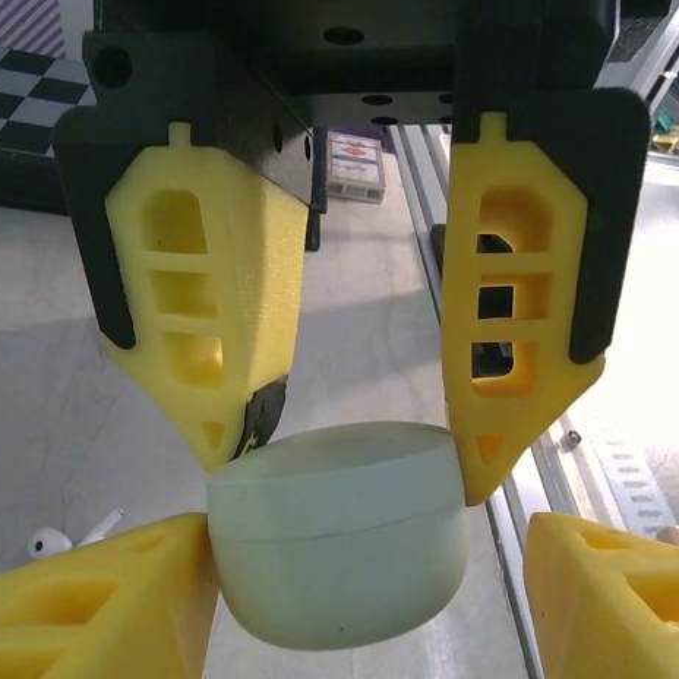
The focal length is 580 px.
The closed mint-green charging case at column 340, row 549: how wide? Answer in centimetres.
3.8 cm
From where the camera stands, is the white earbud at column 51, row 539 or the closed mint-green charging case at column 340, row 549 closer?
the closed mint-green charging case
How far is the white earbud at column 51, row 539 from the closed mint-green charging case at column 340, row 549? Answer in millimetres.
269 mm
